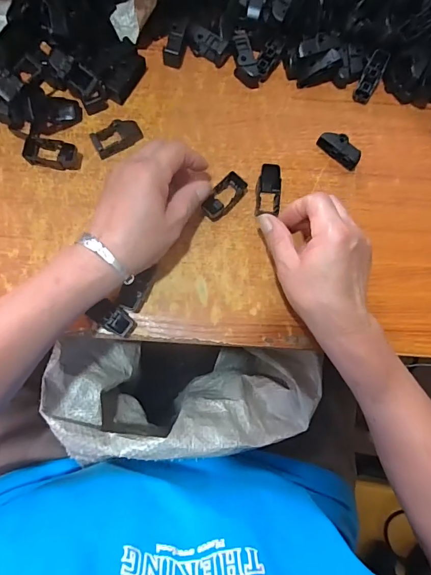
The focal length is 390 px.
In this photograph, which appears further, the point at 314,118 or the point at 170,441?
the point at 314,118

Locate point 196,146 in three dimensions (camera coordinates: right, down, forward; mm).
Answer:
(-20, -147, 403)

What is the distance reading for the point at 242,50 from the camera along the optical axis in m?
0.40

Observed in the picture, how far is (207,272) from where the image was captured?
38.5 centimetres

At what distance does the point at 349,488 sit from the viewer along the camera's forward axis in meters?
0.47

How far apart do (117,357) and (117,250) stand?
0.21 meters

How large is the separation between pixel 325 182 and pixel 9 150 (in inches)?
12.68

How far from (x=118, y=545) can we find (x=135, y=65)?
41.0cm

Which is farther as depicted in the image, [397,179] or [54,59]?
[397,179]

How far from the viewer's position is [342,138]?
1.298ft

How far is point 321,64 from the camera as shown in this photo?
40.0cm

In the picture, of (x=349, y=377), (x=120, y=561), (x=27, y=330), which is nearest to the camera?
(x=120, y=561)

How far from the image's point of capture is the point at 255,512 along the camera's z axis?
0.30 metres

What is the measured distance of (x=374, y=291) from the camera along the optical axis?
1.297 ft

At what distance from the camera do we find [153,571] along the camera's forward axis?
243 mm

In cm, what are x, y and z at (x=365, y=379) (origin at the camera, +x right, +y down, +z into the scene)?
(11.9, 7.3, 31.5)

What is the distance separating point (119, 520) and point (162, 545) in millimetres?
33

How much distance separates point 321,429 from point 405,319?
15.3 cm

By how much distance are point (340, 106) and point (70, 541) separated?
1.489 ft

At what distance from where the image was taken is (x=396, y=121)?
1.379 feet

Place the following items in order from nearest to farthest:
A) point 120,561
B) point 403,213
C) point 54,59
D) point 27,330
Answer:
point 120,561 → point 27,330 → point 54,59 → point 403,213

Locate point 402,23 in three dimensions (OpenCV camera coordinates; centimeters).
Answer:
(18.2, -25.7, 38.1)
